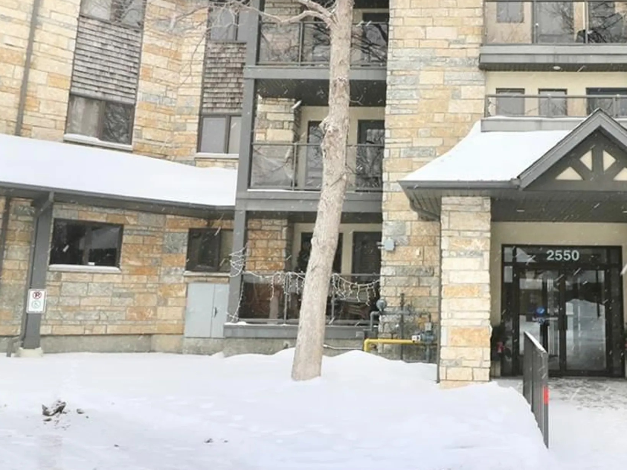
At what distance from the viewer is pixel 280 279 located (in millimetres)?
15853

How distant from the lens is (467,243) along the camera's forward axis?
10030 mm

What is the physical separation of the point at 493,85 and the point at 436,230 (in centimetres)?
383

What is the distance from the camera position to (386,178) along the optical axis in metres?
14.3

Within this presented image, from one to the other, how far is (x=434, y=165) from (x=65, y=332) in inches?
437

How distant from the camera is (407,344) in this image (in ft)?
44.0

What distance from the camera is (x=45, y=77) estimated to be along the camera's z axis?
18.2m

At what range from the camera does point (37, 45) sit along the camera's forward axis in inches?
713

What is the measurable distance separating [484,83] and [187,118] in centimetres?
921

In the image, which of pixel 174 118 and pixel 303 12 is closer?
pixel 303 12

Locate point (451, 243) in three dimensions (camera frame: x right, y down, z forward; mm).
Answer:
(2325, 138, 10097)

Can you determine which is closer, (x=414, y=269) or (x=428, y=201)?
(x=428, y=201)

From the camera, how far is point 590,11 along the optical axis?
46.0 ft

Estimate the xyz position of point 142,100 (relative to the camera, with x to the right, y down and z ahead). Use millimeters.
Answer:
(-4635, -3918, 19124)

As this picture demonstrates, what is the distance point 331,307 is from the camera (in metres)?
15.5

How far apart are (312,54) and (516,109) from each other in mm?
5846

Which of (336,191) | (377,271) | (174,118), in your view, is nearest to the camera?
(336,191)

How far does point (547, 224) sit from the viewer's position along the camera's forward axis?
13.4 m

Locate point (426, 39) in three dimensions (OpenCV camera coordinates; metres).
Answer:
(2.72, -4.69, 14.38)

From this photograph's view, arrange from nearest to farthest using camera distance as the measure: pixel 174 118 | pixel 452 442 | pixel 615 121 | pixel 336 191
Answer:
1. pixel 452 442
2. pixel 615 121
3. pixel 336 191
4. pixel 174 118

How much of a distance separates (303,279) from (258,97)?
5.16m

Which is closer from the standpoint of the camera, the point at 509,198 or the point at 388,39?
the point at 509,198

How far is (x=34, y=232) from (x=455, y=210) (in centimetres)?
1146
